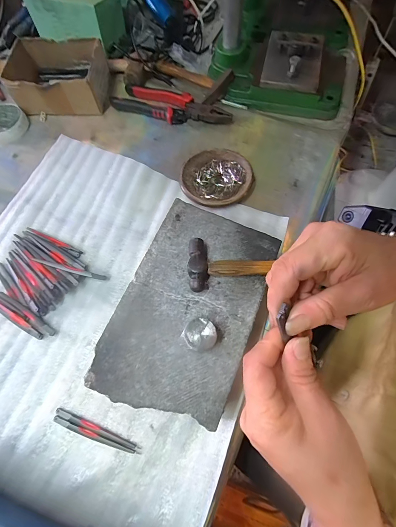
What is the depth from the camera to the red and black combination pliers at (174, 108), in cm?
50.7
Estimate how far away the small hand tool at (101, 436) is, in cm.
31.8
